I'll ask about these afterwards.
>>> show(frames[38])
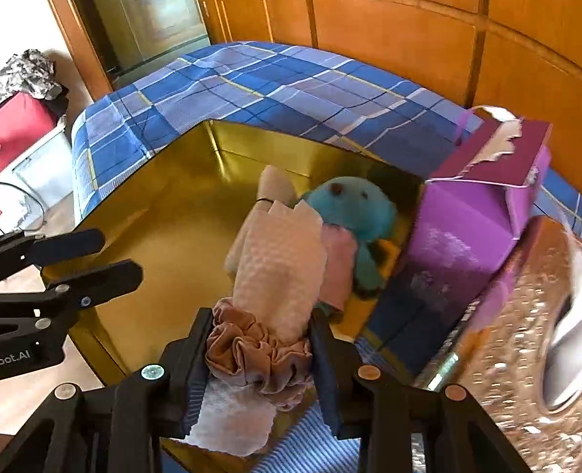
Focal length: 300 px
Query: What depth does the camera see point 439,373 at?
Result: Estimated at 4.6 in.
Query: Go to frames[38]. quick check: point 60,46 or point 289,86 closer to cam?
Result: point 289,86
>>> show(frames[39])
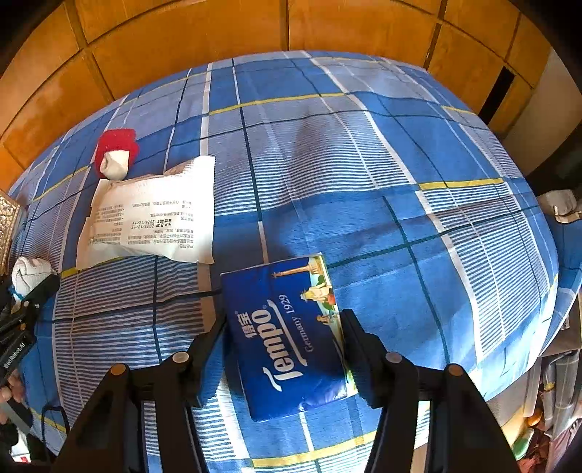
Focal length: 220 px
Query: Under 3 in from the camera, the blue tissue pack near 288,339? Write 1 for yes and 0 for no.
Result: 0
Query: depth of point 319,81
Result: 9.2 in, roughly.
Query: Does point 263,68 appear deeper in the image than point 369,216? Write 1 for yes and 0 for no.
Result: 1
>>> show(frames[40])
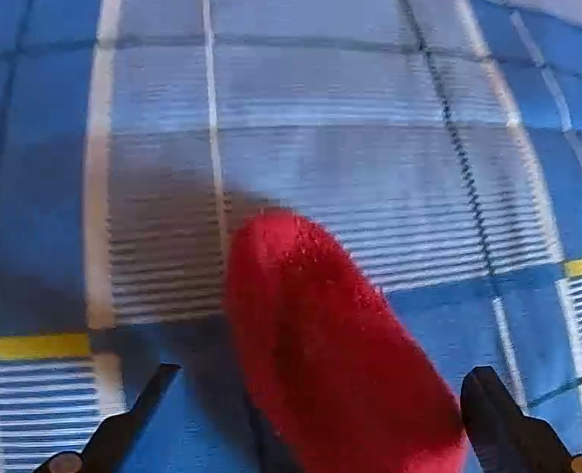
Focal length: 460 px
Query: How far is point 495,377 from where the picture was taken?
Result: Somewhere near 3.8 in.
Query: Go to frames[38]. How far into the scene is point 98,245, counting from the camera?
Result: Looks like 7.1 in.
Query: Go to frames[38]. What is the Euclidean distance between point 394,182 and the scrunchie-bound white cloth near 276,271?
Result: Just about 7.3 in.
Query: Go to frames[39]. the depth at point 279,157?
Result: Point 279,157 sits about 6.8 in away.
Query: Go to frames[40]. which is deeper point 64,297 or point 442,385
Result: Point 64,297 is more distant.
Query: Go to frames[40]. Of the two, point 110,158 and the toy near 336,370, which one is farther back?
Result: That would be point 110,158.
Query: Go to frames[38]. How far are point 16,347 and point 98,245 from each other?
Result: It comes to 4.7 in.
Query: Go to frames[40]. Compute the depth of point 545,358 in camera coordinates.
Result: About 6.2 in from the camera.
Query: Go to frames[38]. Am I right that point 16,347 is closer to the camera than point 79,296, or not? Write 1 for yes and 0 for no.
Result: 1
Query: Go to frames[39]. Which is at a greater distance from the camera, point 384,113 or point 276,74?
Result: Point 276,74 is deeper.
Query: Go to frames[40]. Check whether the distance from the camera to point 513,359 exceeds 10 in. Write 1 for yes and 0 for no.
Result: 0
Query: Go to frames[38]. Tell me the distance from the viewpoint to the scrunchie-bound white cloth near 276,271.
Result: Roughly 4.6 in from the viewpoint.
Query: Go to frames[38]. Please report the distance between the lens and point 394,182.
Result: Roughly 10.2 in from the viewpoint.
